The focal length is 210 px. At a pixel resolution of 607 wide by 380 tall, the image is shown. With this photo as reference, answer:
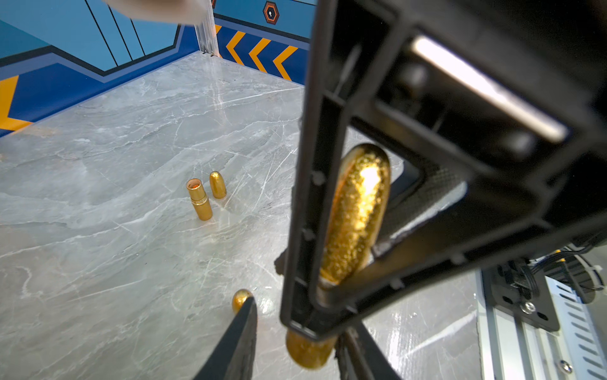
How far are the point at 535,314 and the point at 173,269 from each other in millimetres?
412

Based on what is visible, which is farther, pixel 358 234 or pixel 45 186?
pixel 45 186

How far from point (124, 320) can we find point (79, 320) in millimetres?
40

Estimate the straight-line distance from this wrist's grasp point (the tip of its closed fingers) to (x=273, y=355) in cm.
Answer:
14.7

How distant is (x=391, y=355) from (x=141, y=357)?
23.5cm

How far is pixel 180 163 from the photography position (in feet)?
1.11

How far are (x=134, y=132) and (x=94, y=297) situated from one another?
265 millimetres

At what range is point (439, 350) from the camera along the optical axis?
0.713 ft

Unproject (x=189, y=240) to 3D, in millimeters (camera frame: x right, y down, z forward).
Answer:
(-133, 63, 263)

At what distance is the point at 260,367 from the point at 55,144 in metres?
0.44

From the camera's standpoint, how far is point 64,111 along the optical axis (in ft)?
1.33

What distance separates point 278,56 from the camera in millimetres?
597

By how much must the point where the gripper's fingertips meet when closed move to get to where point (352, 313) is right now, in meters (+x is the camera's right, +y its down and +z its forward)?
(0.017, -0.014, -0.031)

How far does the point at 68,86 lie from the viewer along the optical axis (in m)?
0.42

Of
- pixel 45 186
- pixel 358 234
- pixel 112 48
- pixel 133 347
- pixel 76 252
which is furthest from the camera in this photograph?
pixel 112 48

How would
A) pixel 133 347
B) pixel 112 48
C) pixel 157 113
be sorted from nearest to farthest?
pixel 133 347 < pixel 157 113 < pixel 112 48

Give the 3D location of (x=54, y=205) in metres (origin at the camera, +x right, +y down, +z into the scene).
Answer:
(-0.315, 0.024, 0.276)

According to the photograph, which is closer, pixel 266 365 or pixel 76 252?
pixel 266 365

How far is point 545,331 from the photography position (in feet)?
0.78

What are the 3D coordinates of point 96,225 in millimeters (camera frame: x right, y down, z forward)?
(-249, 47, 264)

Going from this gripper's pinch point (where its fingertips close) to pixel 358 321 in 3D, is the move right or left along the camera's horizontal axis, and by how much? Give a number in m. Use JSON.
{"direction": "right", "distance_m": 0.018}

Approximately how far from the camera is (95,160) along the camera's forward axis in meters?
0.33

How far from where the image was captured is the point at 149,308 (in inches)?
8.48

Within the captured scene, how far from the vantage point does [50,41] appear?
0.38 meters

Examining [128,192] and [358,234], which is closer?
[358,234]

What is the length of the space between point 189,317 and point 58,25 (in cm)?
53.4

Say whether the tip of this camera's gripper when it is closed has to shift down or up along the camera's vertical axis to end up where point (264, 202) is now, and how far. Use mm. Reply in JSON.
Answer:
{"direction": "up", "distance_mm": 28}
